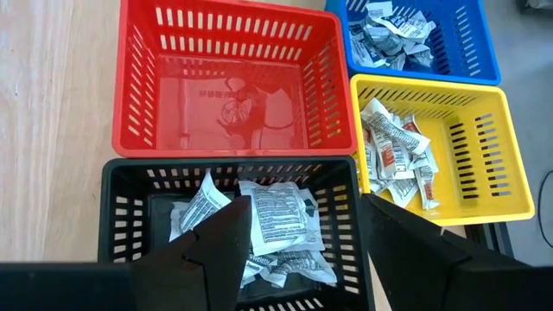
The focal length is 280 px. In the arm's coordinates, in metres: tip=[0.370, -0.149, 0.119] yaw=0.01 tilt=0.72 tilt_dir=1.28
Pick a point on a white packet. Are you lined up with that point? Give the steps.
White packet: pixel (279, 215)
Going straight down, the gripper lands at: (261, 223)
Error right in the picture ≈ 0.013 m
Error up in the picture ≈ 0.006 m
Picture right, in the arm's axes = (cos(yaw), sin(yaw)) = (cos(0.01), sin(0.01)) = (1.000, 0.010)
Picture up, in the arm's axes = (-sin(yaw), cos(yaw)) = (-0.010, 1.000)
Move = error right * picture right + error up * picture up = 0.013 * (1.000, 0.010) + 0.006 * (-0.010, 1.000) = (0.013, 0.006) m
Goal = tip + move = (0.370, -0.149) + (0.013, 0.006) = (0.383, -0.143) m
Length of the move = sqrt(0.013^2 + 0.006^2) = 0.014 m
Lined up (within 0.02 m)? 0.014 < 0.02, so yes
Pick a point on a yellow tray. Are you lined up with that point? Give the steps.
Yellow tray: pixel (482, 194)
Going straight down, the gripper lands at: (261, 223)
Error right in the picture ≈ 0.206 m
Error up in the picture ≈ 0.031 m
Picture right, in the arm's axes = (cos(yaw), sin(yaw)) = (cos(0.01), sin(0.01)) = (1.000, 0.010)
Picture up, in the arm's axes = (-sin(yaw), cos(yaw)) = (-0.010, 1.000)
Move = error right * picture right + error up * picture up = 0.206 * (1.000, 0.010) + 0.031 * (-0.010, 1.000) = (0.206, 0.033) m
Goal = tip + move = (0.370, -0.149) + (0.206, 0.033) = (0.576, -0.116) m
Length of the move = sqrt(0.206^2 + 0.033^2) = 0.209 m
Lined up (within 0.02 m)? 0.209 >= 0.02, so no
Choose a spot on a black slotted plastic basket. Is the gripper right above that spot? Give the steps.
Black slotted plastic basket: pixel (144, 184)
Going straight down, the gripper lands at: (261, 223)
Error right in the picture ≈ -0.076 m
Error up in the picture ≈ 0.023 m
Picture right, in the arm's axes = (cos(yaw), sin(yaw)) = (cos(0.01), sin(0.01)) = (1.000, 0.010)
Picture up, in the arm's axes = (-sin(yaw), cos(yaw)) = (-0.010, 1.000)
Move = error right * picture right + error up * picture up = -0.076 * (1.000, 0.010) + 0.023 * (-0.010, 1.000) = (-0.076, 0.022) m
Goal = tip + move = (0.370, -0.149) + (-0.076, 0.022) = (0.294, -0.127) m
Length of the move = sqrt((-0.076)^2 + 0.022^2) = 0.079 m
Lined up (within 0.02 m)? 0.079 >= 0.02, so no
